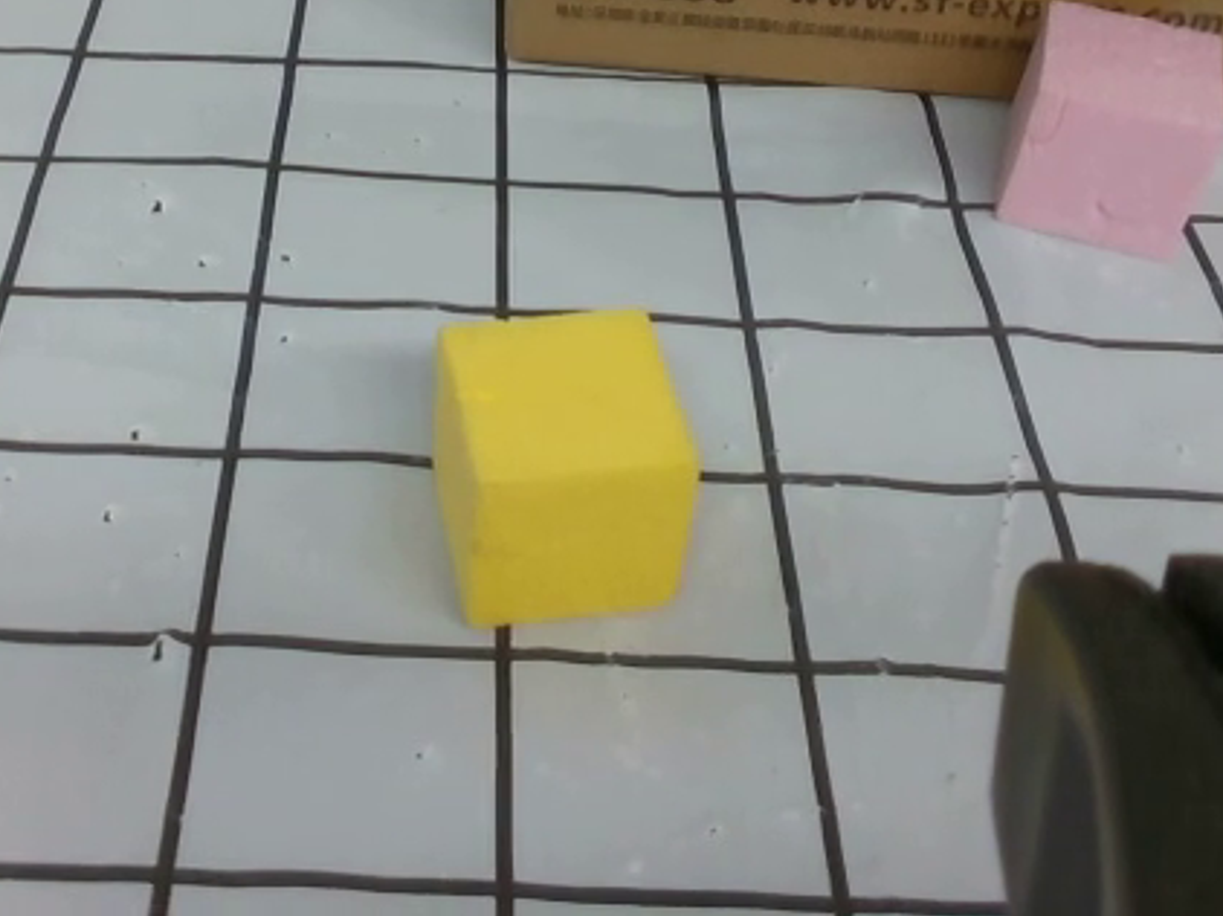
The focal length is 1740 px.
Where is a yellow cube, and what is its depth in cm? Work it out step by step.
Location: (560, 462)
Opposite edges: (551, 313), (580, 616)
Size in pixels = √((580 − 551)² + (616 − 313)²) = 304 px
Actual size ≈ 5.2 cm
Depth = focal length × actual size / size in pixels = 1740 × 5.2 / 304 = 29.8 cm
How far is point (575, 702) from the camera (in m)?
0.289
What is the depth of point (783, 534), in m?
0.318
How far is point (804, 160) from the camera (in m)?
0.403
